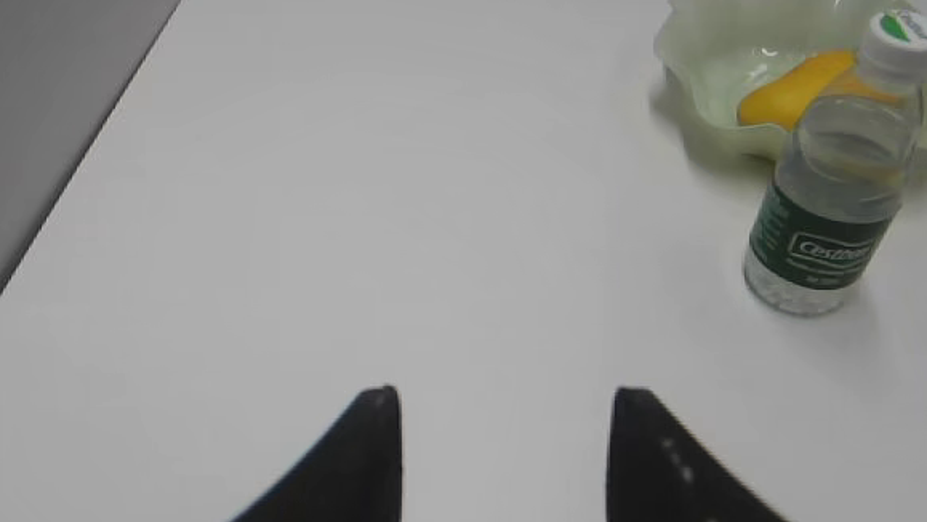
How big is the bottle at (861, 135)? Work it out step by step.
Real span ≈ 16.9 cm
Edge pixels: (780, 308), (919, 15)
Span in the image = √((919 − 780)² + (308 − 15)²) = 324 px
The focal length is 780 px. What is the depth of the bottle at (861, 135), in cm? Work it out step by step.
Distance from the camera = focal length × real span ÷ span in the image = 780 × 16.9 ÷ 324 = 40.7 cm
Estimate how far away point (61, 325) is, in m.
0.428
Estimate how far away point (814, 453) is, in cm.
38.8
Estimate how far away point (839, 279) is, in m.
0.421
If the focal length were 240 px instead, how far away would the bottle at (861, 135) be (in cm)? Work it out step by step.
Distance from the camera = focal length × real span ÷ span in the image = 240 × 16.9 ÷ 324 = 12.5 cm
